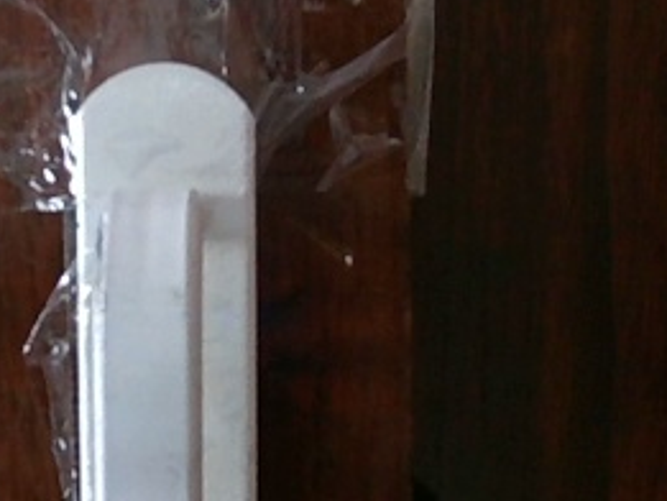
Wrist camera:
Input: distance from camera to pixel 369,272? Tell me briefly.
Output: Maybe 6.9 in.
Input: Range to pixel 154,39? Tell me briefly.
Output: It's roughly 6.7 in from the lens.
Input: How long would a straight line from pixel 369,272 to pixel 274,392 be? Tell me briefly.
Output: The distance is about 1.1 in.
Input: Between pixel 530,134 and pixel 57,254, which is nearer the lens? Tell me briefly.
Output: Pretty sure it's pixel 57,254.
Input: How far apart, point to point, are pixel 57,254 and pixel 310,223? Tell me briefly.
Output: It's about 1.7 in.
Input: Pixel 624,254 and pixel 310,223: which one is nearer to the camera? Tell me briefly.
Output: pixel 310,223
